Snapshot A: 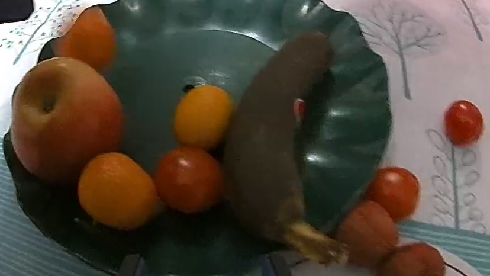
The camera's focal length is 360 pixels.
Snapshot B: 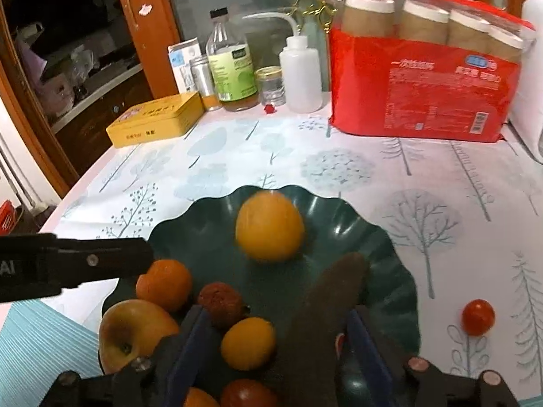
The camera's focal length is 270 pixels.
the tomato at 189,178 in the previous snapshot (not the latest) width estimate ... 33mm
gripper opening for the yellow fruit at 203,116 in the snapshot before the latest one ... 29mm
